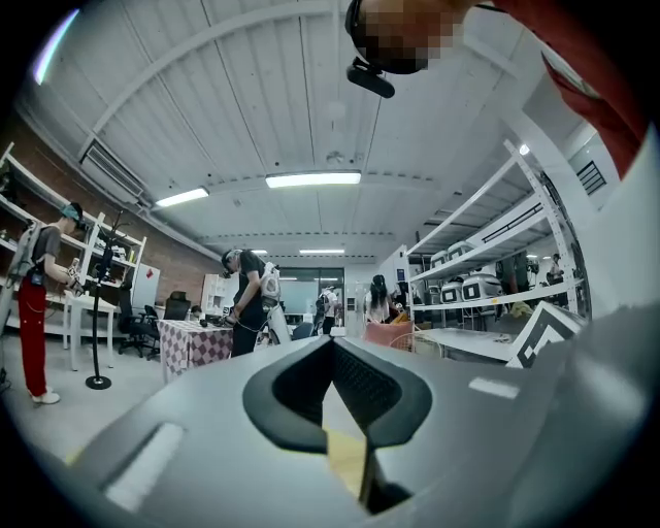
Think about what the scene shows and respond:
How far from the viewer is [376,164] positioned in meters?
1.90

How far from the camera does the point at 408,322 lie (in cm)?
173.0

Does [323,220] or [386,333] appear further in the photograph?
[323,220]

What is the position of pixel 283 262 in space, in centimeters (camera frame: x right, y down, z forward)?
(-157.4, 6.6, 543.8)

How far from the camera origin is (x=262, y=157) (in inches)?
69.50

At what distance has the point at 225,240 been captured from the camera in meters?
4.01

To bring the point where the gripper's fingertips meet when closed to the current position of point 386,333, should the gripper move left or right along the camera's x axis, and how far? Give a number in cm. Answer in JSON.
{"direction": "right", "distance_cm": 69.0}

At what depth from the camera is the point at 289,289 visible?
556.7 cm

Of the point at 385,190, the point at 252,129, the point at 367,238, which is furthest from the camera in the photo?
the point at 367,238

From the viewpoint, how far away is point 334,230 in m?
3.83

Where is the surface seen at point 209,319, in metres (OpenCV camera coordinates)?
(-1.292, 0.649, 1.414)

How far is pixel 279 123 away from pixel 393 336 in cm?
275.5

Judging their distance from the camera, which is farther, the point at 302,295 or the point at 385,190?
the point at 302,295

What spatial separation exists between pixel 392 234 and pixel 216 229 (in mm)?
4756

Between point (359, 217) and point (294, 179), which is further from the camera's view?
point (359, 217)

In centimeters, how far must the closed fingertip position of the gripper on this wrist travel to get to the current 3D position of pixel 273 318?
128.7

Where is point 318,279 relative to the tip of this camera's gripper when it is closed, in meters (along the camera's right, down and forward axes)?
(-0.335, 0.661, 5.548)

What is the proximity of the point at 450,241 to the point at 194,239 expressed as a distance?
6241mm

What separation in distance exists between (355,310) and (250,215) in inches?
167.10

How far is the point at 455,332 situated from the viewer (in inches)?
60.83

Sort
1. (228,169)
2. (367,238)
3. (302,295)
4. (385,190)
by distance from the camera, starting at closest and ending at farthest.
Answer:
(228,169)
(385,190)
(367,238)
(302,295)

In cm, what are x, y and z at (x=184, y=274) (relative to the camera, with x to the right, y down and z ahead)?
(-405.5, 40.6, 347.3)

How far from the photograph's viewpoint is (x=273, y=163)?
1883 millimetres

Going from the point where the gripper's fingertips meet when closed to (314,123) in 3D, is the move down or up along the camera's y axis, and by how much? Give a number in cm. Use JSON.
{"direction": "up", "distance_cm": 155.6}

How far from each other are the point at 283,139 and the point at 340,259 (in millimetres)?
4359

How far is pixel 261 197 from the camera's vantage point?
101.13 inches

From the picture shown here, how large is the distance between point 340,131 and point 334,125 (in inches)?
4.63
